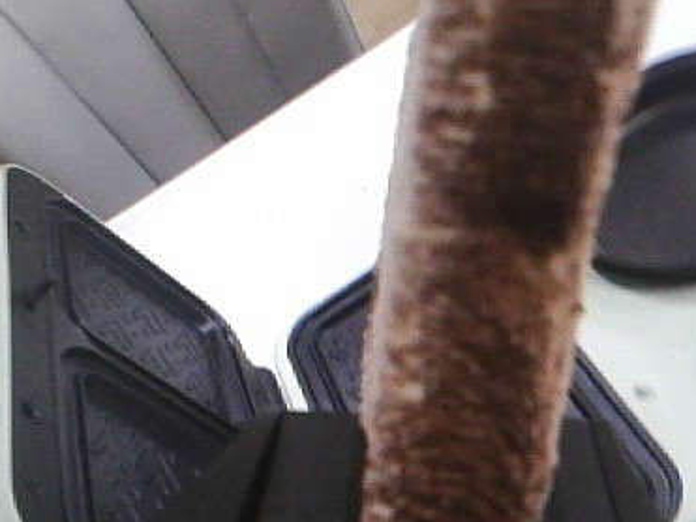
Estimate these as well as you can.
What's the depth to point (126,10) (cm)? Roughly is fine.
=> 130 cm
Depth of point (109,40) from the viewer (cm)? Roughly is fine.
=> 129 cm
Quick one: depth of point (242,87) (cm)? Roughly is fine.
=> 134 cm
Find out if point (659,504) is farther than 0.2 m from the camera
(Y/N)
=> Y
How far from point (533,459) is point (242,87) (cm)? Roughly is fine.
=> 130 cm
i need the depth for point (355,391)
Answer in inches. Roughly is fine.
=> 20 in
